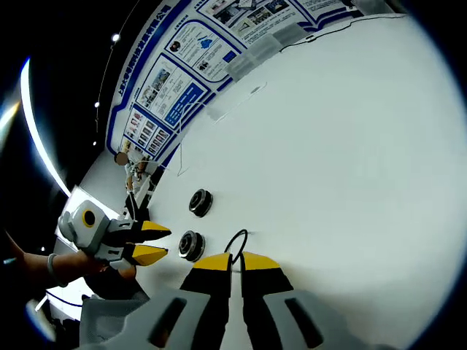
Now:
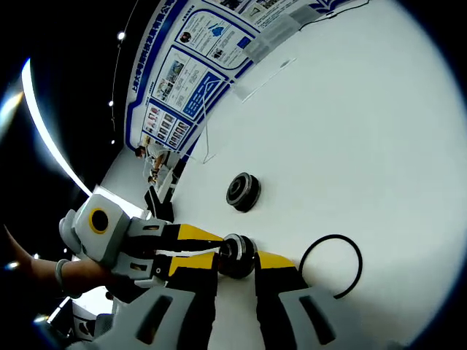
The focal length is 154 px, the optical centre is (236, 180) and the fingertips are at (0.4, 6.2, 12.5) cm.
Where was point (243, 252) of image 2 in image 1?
[194, 244]
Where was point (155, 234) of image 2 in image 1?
[126, 228]
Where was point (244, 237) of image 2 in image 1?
[198, 233]
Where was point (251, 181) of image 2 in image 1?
[205, 195]
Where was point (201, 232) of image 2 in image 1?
[158, 225]
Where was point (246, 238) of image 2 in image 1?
[198, 235]
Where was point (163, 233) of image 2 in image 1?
[132, 227]
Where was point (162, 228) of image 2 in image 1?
[132, 224]
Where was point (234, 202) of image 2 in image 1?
[193, 209]
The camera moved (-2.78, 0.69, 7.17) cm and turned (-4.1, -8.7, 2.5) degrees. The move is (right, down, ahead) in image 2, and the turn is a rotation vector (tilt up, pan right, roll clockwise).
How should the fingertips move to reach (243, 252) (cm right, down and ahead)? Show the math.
Match in image 1: (194, 244)
Lens distortion: too large to triangulate
Estimated depth ~ 11.8 cm
Right of the camera ~ 0.6 cm
Down from the camera ~ 5.9 cm
Offset = (right, down, depth) - fingertips = (0.6, 5.9, 11.8) - (0.4, 6.2, 12.5) = (0.2, -0.3, -0.7) cm
Would the fingertips close on that exact spot? yes
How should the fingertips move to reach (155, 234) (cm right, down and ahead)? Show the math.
Match in image 1: (126, 228)
Lens distortion: too large to triangulate
Estimated depth ~ 14.3 cm
Right of the camera ~ -8.8 cm
Down from the camera ~ 5.9 cm
Offset = (right, down, depth) - fingertips = (-8.8, 5.9, 14.3) - (0.4, 6.2, 12.5) = (-9.2, -0.3, 1.8) cm
Would the fingertips close on that exact spot? no
